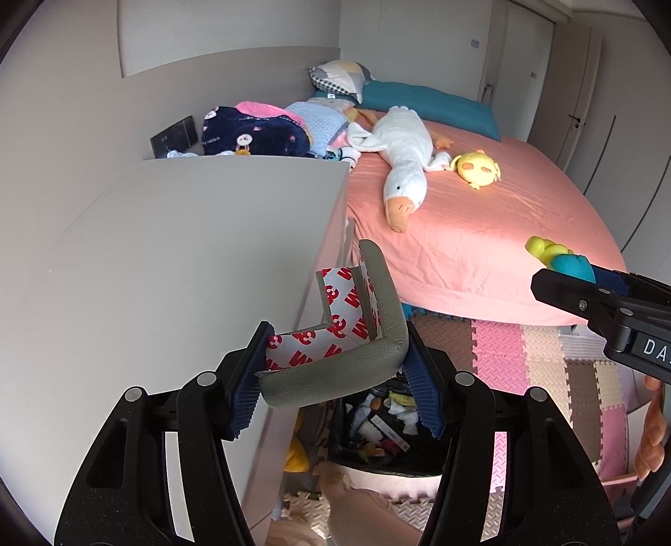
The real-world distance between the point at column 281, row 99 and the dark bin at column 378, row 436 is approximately 1529 mm.
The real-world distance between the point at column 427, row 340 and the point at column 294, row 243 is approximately 891 mm.
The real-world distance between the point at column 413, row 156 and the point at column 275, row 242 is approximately 797 mm.
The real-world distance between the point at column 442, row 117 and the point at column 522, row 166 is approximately 660 mm.
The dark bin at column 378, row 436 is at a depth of 719 mm.
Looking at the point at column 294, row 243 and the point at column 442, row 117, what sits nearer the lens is the point at column 294, row 243.
